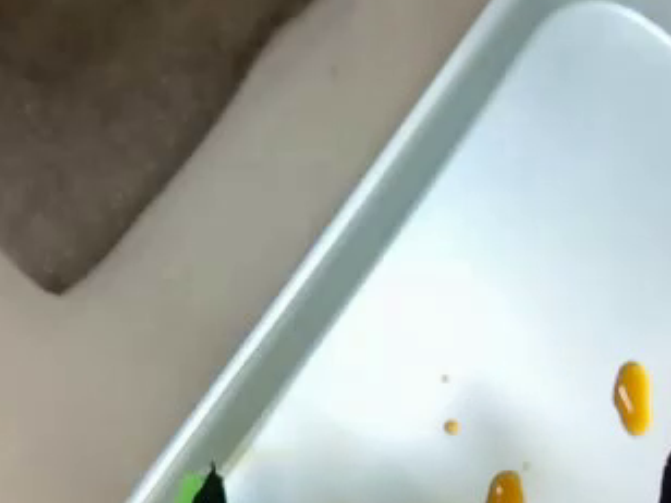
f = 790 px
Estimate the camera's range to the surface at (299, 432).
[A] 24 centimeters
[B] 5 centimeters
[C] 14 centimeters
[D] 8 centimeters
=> [A]
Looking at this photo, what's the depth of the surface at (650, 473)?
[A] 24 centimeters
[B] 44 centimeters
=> [A]
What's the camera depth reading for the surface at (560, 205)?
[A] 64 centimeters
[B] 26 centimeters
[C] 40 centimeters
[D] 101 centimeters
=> [B]
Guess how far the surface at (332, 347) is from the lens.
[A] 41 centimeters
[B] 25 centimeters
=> [B]
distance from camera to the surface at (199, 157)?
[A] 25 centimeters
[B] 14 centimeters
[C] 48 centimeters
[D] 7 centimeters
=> [A]
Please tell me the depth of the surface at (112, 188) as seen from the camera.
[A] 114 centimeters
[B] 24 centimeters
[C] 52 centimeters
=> [B]
